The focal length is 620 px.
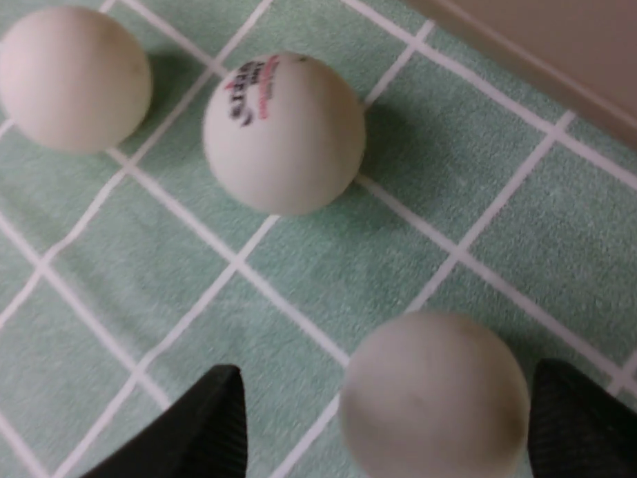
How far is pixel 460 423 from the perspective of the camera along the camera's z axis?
12.2cm

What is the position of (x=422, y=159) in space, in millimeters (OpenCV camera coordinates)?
(29, -22, 173)

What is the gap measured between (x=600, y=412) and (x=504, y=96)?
0.340 ft

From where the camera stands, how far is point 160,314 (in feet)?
0.61

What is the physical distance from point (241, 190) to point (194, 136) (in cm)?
4.9

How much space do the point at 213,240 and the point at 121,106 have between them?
4.5 centimetres

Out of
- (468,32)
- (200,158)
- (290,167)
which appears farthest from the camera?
(200,158)

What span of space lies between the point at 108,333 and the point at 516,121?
131 millimetres

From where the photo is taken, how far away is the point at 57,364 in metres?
0.19

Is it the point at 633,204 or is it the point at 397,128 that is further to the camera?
the point at 397,128

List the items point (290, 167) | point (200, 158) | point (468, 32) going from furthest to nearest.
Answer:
point (200, 158) → point (468, 32) → point (290, 167)

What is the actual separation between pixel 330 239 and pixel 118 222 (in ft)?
0.22

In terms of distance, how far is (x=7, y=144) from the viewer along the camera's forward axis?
21.8cm

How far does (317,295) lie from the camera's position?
0.564 ft

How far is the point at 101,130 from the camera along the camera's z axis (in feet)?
0.61

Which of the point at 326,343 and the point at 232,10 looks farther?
the point at 232,10

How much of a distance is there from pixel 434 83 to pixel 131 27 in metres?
0.10

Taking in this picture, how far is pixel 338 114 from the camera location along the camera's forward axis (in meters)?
0.15

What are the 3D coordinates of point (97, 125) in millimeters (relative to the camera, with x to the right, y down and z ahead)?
(-62, -32, 184)

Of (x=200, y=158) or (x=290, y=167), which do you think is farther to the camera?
(x=200, y=158)

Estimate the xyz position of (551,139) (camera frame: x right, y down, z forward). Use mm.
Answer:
(62, -26, 163)

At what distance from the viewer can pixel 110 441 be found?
18.0 cm

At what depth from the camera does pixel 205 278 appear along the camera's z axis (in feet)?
0.60
